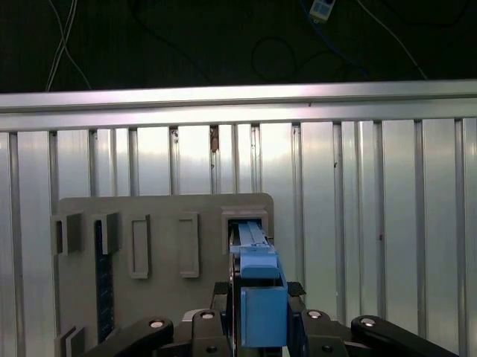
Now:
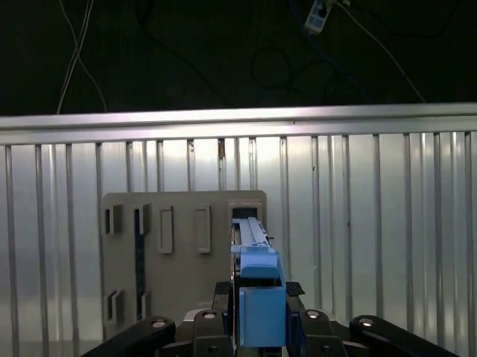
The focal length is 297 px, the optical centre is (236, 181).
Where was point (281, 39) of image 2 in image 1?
[284, 27]
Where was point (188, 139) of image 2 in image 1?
[170, 126]
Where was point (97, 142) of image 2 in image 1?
[50, 130]
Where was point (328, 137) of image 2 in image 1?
[355, 124]
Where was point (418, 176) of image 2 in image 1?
[474, 175]
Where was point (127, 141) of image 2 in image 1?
[90, 129]
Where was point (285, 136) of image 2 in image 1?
[299, 122]
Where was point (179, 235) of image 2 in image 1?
[157, 254]
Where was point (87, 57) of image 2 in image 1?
[74, 48]
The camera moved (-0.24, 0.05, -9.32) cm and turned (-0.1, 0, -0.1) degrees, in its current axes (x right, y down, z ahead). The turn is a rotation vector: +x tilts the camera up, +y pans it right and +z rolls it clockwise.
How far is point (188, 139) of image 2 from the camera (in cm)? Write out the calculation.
In image 1: (170, 126)
Lens distortion: small
Corrected for the turn = (170, 126) rotated by (0.1, 0, 0.1) degrees = (170, 125)
Parallax in x = 170 - 188 = -18 px
Pixels from centre = 170 - 236 = -66 px
Depth = (focal length * move right - pixels from centre * move ahead) / parallax = (297 * (-0.24) - (-66) * (-9.32)) / (-18) = (-71.28 - 615.12) / (-18) = -686.4 / (-18) = 38.1 cm
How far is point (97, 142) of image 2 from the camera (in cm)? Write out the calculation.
In image 1: (50, 130)
Lens distortion: small
Corrected for the turn = (50, 130) rotated by (0.1, 0, 0.1) degrees = (50, 129)
Parallax in x = 50 - 97 = -47 px
Pixels from centre = 50 - 236 = -186 px
Depth = (focal length * move right - pixels from centre * move ahead) / parallax = (297 * (-0.24) - (-186) * (-9.32)) / (-47) = (-71.28 - 1733.52) / (-47) = -1804.8 / (-47) = 38.4 cm
